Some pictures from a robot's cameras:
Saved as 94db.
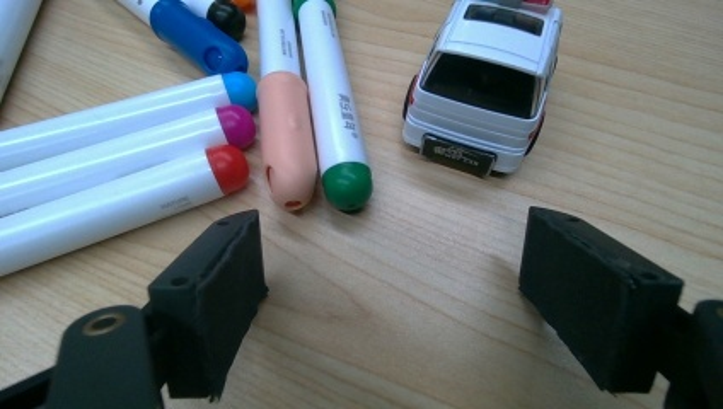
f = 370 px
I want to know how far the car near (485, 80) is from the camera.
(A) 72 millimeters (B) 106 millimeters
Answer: B
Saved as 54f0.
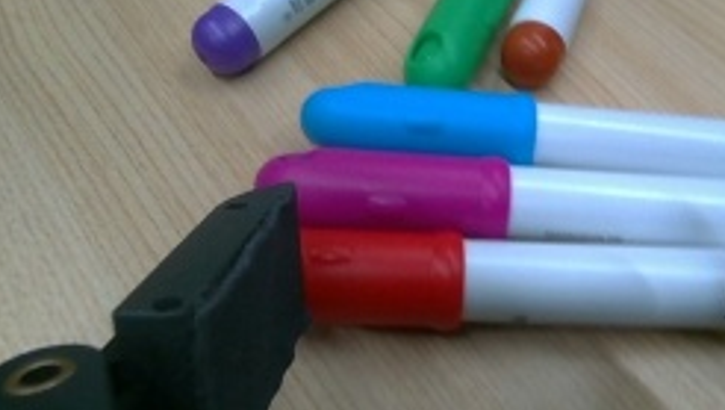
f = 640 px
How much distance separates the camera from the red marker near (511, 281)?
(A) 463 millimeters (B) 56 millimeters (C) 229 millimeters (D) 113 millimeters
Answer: D
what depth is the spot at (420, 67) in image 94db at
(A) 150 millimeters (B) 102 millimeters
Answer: A
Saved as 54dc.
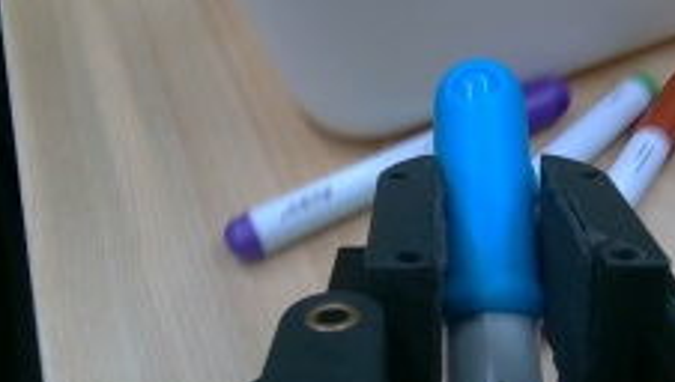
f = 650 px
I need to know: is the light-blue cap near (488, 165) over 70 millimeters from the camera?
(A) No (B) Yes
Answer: B
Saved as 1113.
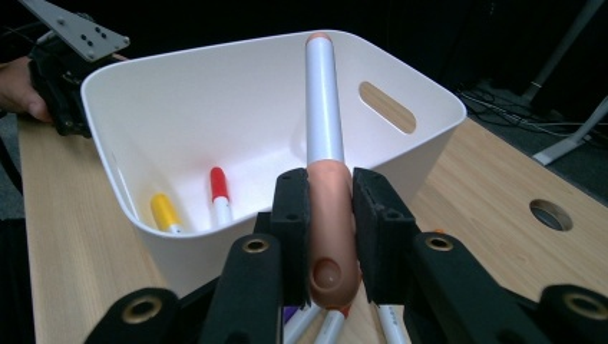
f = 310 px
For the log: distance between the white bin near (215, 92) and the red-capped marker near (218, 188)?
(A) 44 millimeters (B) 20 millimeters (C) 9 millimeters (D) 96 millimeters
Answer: D
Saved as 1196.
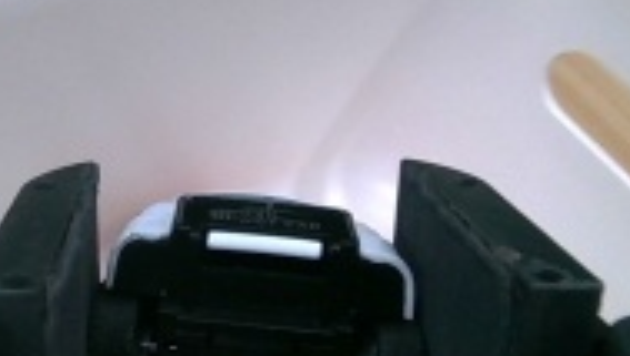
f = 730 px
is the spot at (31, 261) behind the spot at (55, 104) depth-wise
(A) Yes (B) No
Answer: B
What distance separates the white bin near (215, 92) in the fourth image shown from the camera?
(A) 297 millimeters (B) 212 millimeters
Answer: A
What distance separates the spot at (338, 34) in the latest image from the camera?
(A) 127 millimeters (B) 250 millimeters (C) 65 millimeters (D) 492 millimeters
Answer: B
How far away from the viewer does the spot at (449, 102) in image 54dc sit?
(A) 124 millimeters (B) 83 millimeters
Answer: A
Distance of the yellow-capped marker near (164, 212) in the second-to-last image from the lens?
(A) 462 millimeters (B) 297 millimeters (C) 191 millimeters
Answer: B
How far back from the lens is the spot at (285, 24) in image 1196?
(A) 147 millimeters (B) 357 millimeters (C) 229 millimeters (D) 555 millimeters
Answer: C
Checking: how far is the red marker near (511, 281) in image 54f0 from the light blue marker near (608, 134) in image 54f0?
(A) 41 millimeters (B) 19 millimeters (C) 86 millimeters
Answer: A
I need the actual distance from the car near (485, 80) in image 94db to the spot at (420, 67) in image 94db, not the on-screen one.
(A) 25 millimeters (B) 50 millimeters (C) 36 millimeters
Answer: B
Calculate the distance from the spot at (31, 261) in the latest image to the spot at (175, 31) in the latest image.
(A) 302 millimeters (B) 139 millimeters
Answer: B
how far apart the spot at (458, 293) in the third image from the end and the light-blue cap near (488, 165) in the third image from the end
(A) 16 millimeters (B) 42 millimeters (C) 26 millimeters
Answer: C
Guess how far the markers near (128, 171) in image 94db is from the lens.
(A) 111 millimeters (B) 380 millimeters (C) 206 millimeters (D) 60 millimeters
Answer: A
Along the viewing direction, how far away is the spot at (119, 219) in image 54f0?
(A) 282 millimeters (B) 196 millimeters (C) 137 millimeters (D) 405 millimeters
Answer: C
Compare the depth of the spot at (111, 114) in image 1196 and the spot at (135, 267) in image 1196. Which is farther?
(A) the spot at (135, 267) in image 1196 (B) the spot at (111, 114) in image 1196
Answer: B
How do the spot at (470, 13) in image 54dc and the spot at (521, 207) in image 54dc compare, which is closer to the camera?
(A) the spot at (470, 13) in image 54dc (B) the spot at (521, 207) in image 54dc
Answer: B
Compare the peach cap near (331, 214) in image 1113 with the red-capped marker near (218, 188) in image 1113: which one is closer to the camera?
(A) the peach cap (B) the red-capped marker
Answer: A
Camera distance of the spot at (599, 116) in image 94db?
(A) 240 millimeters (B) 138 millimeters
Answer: B
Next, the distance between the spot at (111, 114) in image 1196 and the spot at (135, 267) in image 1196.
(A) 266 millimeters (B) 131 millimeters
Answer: B
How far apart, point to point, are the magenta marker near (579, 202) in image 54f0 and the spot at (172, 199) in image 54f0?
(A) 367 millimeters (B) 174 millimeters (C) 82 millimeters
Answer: C
